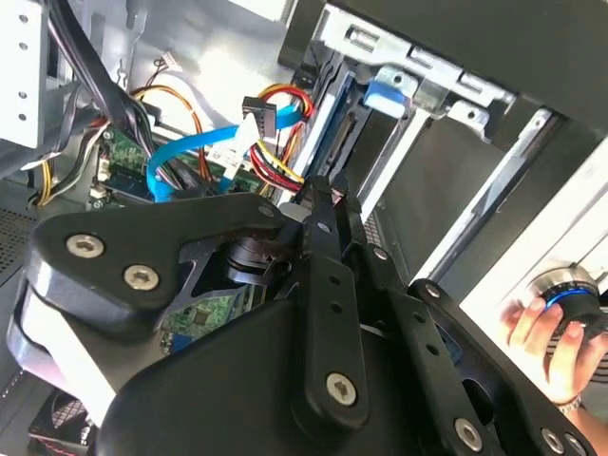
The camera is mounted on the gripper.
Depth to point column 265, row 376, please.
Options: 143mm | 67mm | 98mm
67mm
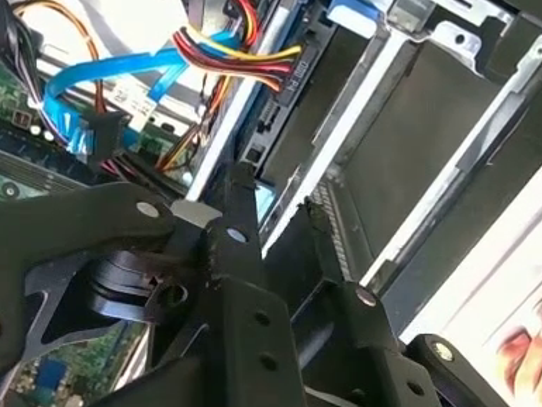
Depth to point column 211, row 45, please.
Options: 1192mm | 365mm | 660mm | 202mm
202mm
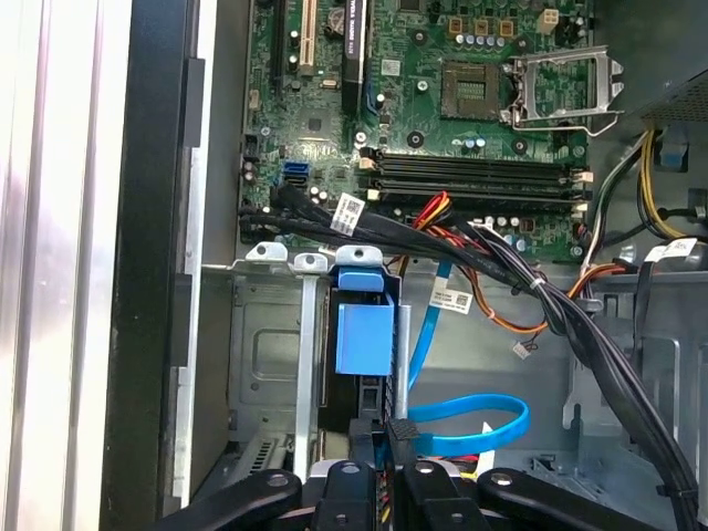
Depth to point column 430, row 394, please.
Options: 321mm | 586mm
321mm
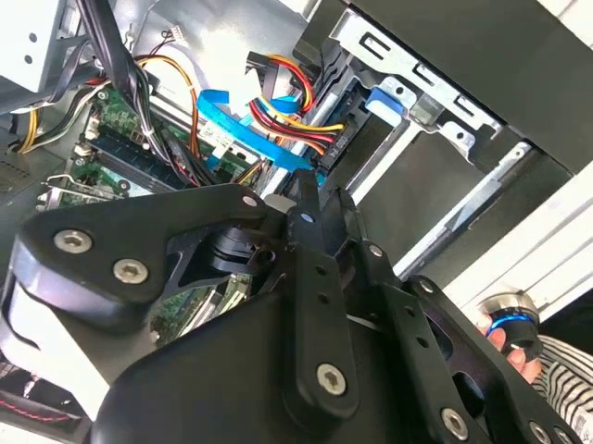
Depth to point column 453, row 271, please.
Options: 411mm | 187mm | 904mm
187mm
